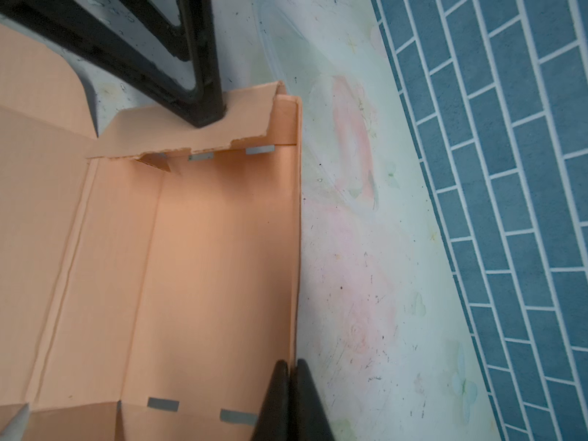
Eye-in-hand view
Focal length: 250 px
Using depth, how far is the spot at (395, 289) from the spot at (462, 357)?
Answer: 24.7 cm
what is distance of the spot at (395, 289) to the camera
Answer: 36.1 cm
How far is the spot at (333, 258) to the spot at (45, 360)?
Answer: 24.2 cm
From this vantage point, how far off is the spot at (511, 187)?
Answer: 41.5 cm
